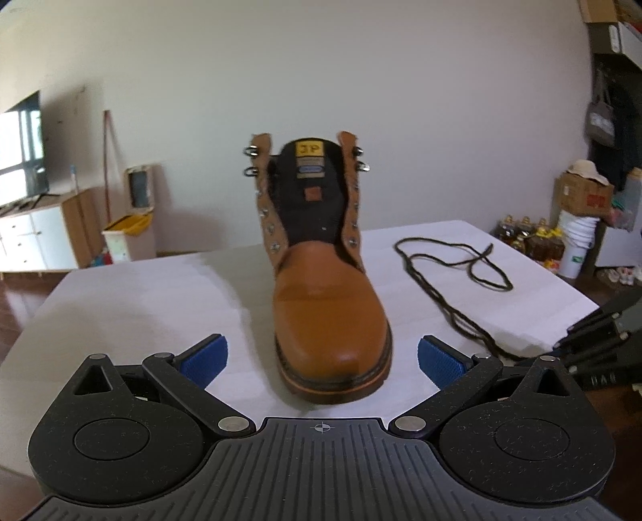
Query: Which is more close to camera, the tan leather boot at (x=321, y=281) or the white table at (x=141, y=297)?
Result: the tan leather boot
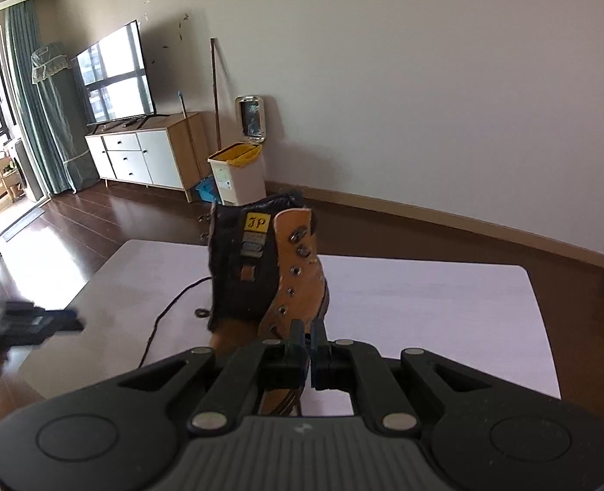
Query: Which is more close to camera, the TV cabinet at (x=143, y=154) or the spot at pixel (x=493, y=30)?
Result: the spot at pixel (x=493, y=30)
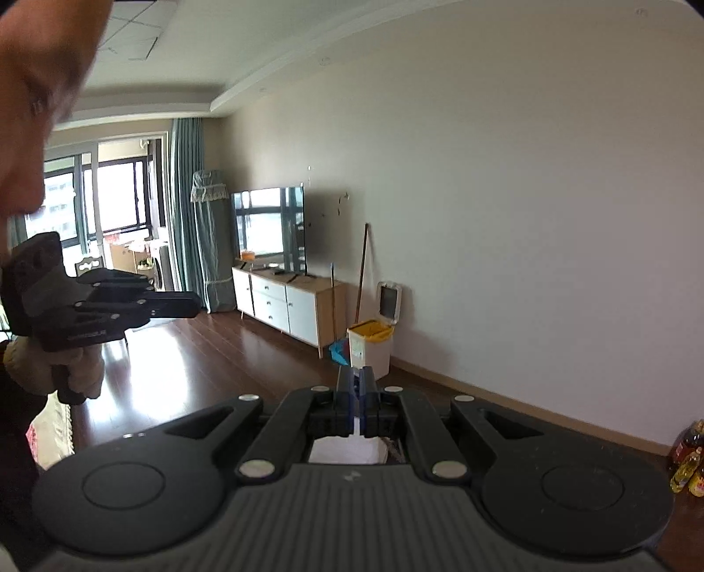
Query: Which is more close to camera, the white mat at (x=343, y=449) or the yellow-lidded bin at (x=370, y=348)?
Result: the white mat
